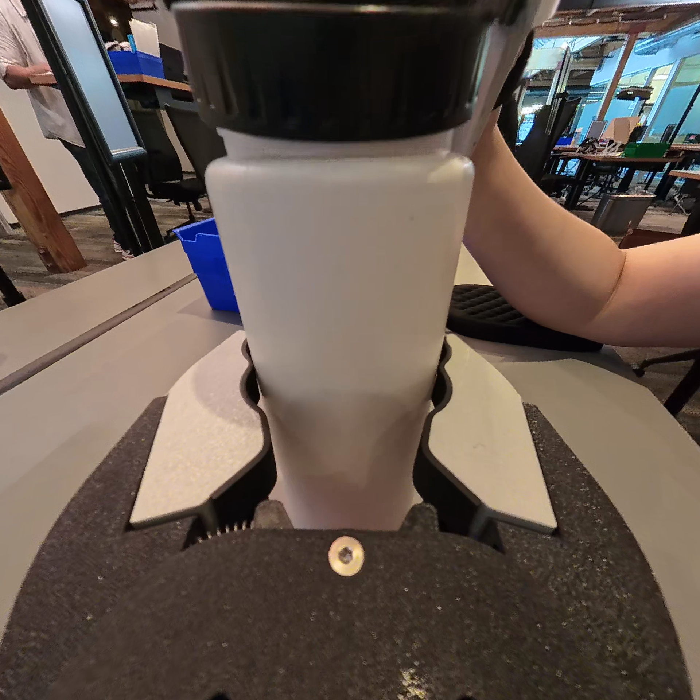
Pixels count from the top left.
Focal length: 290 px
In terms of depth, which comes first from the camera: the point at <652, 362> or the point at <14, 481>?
the point at <14, 481>
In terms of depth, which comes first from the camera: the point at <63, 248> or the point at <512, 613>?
the point at <512, 613>
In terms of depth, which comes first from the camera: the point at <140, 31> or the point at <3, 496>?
the point at <3, 496>
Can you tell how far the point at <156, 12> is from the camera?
about 4.87 meters
